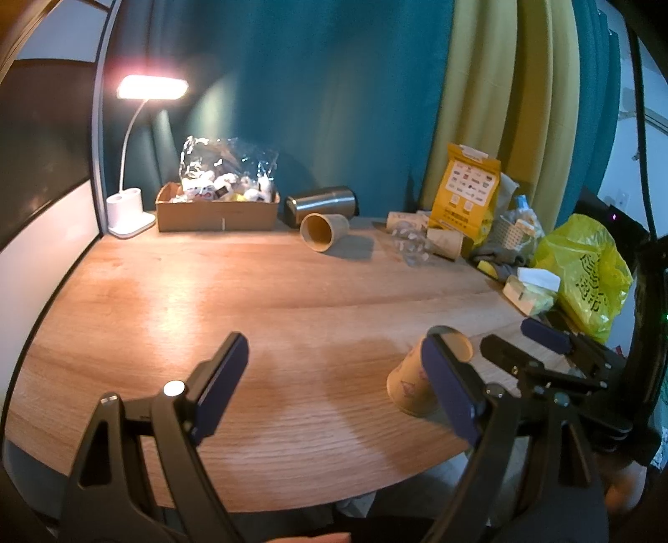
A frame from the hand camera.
(1) Can you tell if the spot at pixel 214,399 is more than 50mm away from the camera? Yes or no?
Solution: Yes
(2) Can you tell if the cup located at 411,384 is more than 540mm away from the camera? Yes or no?
Solution: No
(3) Can you tell if the spot at pixel 450,369 is more than 40mm away from the camera? Yes or no?
Solution: Yes
(4) Can you tell if the spot at pixel 420,200 is more than 400mm away from the camera? Yes or no?
Solution: Yes
(5) Can you tell if the spot at pixel 382,408 is more than 390mm away from the camera? Yes or no?
Solution: No
(6) Can you tell if the spot at pixel 237,431 is more than 400mm away from the camera? Yes or no?
Solution: No
(7) How much distance separates the camera from the spot at pixel 347,459 (millimetres)?
Solution: 182mm
(8) What distance is the spot at pixel 264,462 from the camera at (millimetres)?
Solution: 166mm
